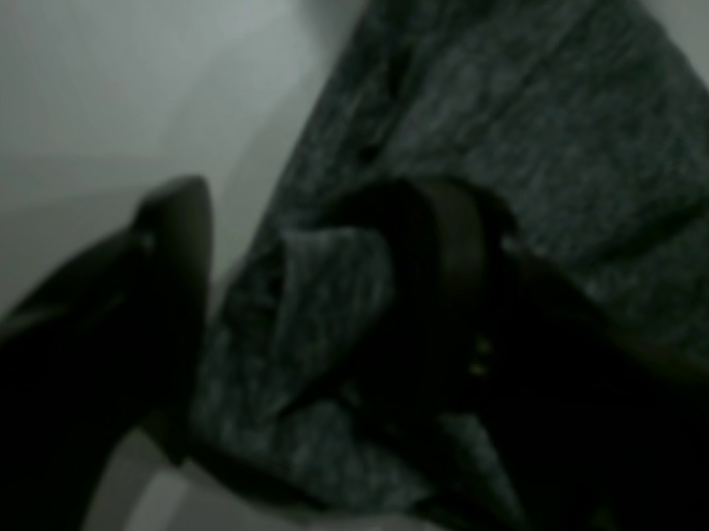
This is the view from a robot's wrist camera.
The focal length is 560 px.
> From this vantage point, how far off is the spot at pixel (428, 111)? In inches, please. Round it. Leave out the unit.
5
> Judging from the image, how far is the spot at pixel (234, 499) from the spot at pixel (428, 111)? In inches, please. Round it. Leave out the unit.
4
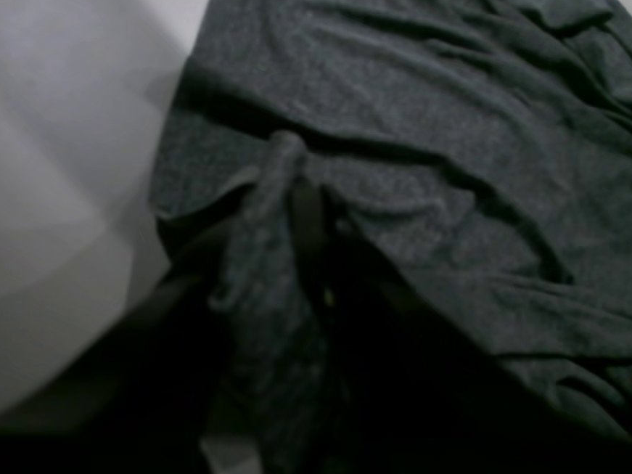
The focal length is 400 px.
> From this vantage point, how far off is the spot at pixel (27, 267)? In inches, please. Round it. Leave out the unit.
7
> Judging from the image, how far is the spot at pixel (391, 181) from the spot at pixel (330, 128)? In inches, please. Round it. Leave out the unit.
2
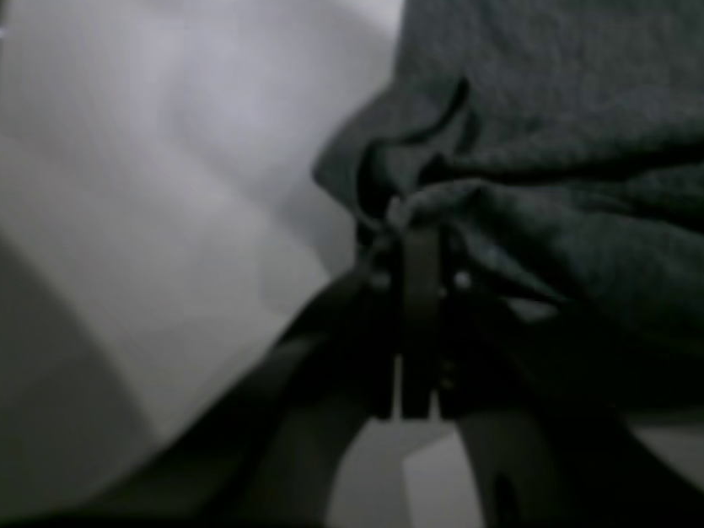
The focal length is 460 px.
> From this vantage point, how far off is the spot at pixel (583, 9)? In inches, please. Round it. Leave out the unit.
8
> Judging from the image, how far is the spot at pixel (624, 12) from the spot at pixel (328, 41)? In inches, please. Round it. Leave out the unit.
5
